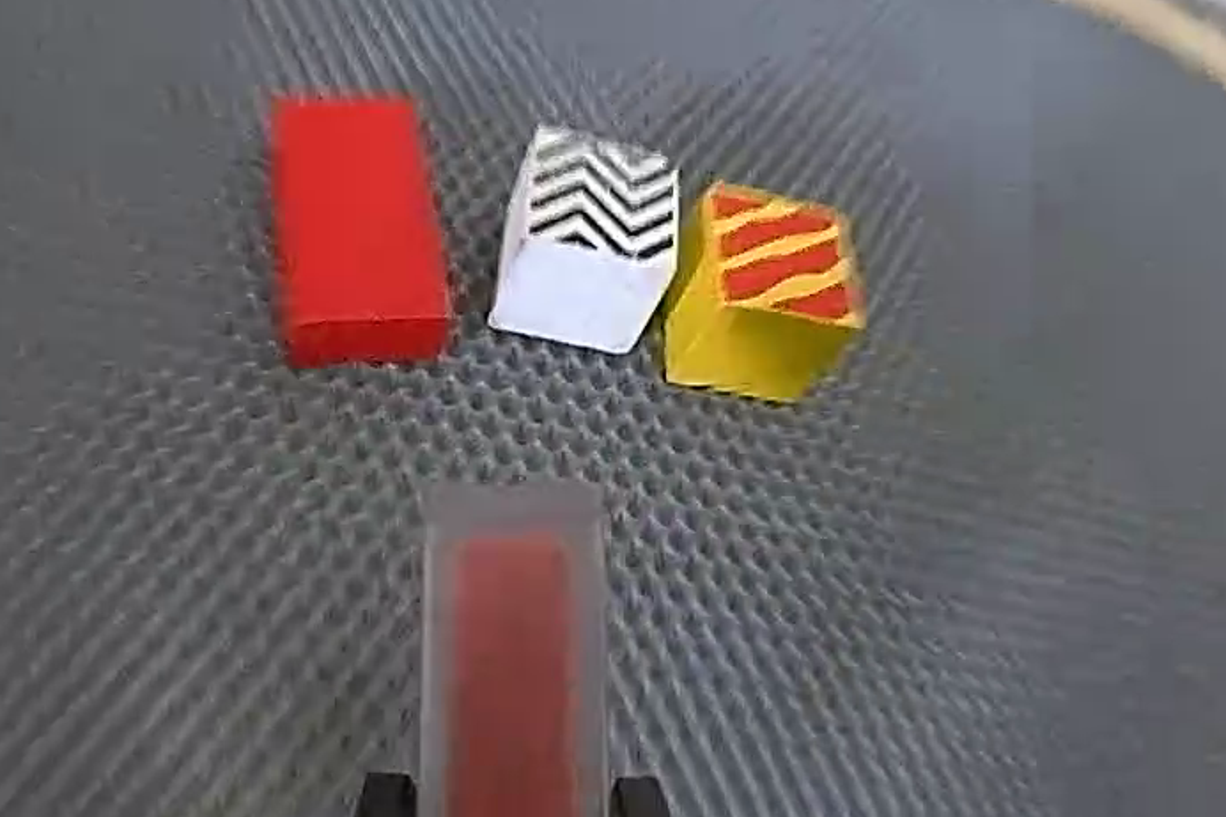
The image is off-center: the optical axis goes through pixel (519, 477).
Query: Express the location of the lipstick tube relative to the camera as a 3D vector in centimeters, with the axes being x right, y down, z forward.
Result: 0.0, 1.6, 11.3
